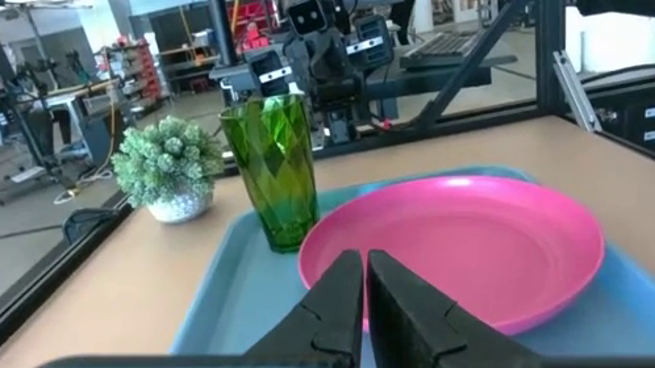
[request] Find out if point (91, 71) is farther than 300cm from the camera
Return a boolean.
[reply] true
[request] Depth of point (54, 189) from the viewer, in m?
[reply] 3.78m
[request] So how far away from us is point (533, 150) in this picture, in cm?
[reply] 59cm
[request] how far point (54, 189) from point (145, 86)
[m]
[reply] 1.53m
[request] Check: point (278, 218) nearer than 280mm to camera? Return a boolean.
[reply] false
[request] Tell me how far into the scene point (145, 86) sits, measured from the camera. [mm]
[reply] 4700mm
